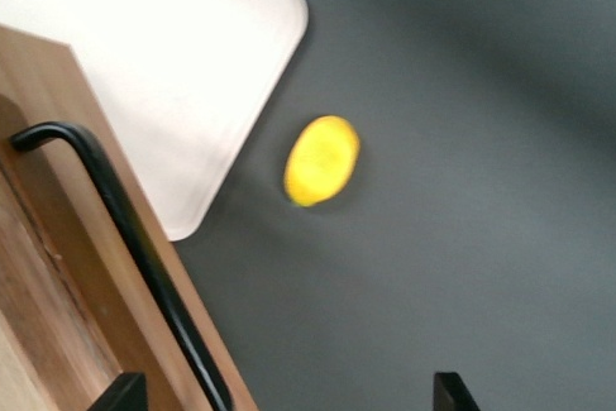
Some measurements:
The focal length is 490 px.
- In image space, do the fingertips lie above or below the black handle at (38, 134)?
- below
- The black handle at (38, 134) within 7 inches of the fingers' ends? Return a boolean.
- true
